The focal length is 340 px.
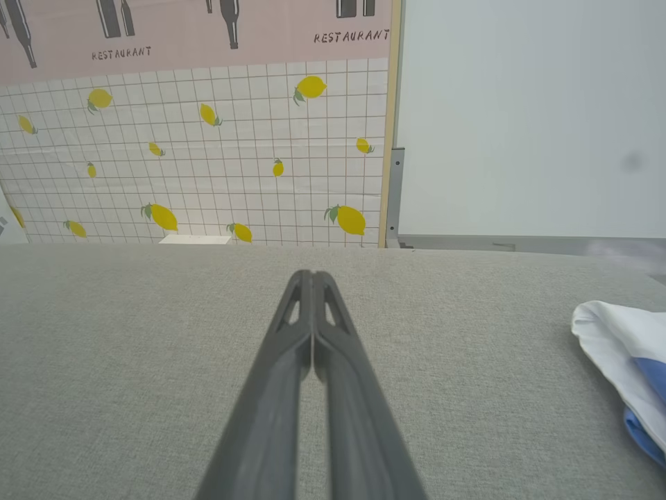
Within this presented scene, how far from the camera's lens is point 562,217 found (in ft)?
3.491

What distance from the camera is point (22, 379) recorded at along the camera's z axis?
0.267m

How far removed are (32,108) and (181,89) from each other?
18.78 inches

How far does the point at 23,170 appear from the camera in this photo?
0.986 meters

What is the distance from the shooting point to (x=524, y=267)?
0.445 metres

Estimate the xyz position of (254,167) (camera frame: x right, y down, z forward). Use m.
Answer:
(-0.216, -0.229, 0.933)

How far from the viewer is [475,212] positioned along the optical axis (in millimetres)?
1071

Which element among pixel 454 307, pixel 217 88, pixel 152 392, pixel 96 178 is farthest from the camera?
pixel 96 178

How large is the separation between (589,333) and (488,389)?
109 mm

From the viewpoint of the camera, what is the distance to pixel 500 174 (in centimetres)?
101.4

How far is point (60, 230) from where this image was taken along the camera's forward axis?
1.082 meters

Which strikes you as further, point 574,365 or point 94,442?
point 574,365

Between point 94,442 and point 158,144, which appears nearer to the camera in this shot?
point 94,442

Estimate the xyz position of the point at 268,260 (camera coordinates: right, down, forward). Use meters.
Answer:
(-0.083, 0.015, 0.446)

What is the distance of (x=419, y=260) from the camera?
17.83 inches

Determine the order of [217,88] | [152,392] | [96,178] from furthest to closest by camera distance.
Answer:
[96,178]
[217,88]
[152,392]

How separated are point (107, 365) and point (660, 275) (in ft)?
4.819

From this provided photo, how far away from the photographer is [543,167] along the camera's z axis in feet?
3.272

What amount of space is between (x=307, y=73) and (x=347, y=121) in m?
0.149

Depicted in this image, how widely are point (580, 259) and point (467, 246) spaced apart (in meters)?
0.650

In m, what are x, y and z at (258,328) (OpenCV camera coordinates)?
(-0.071, 0.076, 0.323)

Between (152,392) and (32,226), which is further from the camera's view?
(32,226)

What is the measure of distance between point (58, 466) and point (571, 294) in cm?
48.7
